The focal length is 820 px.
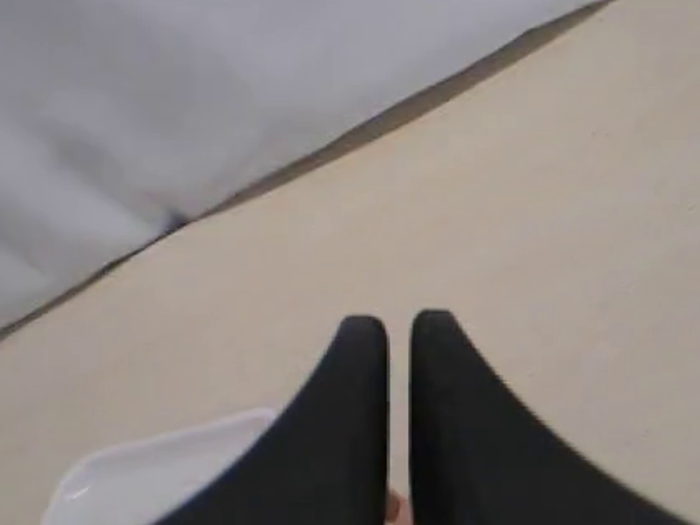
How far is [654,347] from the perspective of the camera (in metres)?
0.392

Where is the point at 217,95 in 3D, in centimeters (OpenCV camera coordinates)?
(-10.4, -13.1, 63.8)

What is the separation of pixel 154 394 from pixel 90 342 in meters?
0.127

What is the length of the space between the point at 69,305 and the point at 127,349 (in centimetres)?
13.8

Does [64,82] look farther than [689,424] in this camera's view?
Yes

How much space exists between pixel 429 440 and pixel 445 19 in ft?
1.810

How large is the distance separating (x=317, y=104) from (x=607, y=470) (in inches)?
14.72

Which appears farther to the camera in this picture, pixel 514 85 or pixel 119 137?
pixel 119 137

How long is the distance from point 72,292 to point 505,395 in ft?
2.417

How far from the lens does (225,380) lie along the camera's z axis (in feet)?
1.838

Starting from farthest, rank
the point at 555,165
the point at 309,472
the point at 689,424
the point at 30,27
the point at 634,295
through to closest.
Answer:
the point at 30,27 > the point at 555,165 > the point at 634,295 > the point at 689,424 > the point at 309,472

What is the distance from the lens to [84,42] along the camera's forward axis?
2.004 feet

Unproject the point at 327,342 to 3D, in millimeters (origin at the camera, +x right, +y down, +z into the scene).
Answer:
(-14, 50, 527)

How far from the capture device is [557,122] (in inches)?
21.38

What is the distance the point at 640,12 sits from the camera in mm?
574

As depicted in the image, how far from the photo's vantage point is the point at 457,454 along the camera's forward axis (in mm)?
80

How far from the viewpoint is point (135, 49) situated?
614 mm

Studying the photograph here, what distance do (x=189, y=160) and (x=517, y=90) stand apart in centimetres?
27.7

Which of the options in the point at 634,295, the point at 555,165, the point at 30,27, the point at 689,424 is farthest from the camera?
the point at 30,27

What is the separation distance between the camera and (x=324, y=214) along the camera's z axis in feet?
2.058

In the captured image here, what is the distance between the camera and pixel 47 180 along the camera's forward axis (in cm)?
69.4

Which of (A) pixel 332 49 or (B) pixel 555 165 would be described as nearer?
(B) pixel 555 165

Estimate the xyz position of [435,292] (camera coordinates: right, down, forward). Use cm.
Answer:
(5.2, 1.8, 50.1)
